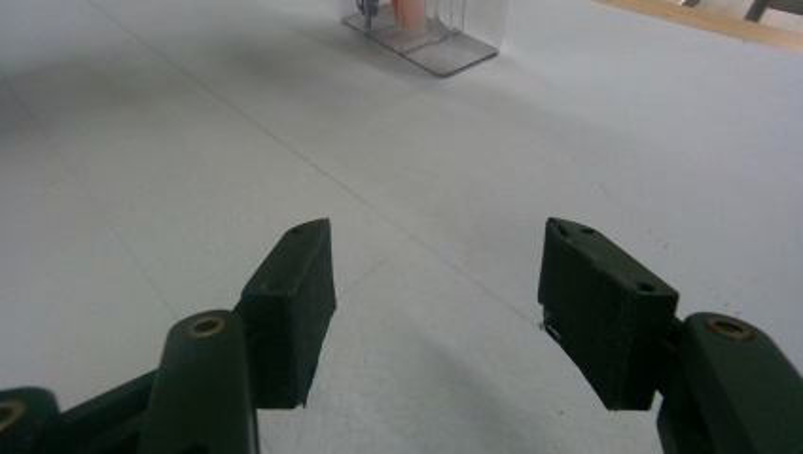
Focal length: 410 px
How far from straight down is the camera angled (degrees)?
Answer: approximately 41 deg
